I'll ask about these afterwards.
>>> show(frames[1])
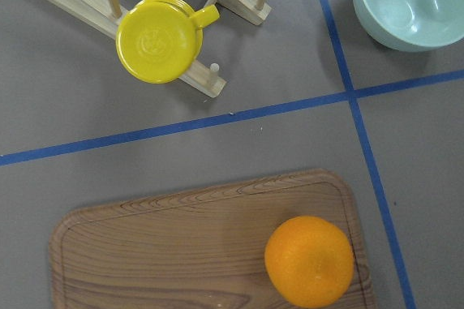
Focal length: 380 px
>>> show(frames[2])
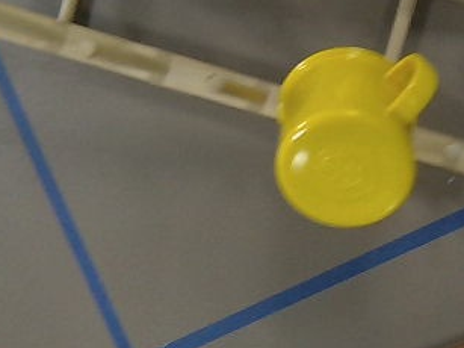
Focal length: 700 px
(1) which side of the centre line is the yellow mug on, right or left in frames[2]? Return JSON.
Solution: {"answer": "right"}
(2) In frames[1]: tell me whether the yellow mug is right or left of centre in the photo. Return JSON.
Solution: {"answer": "left"}
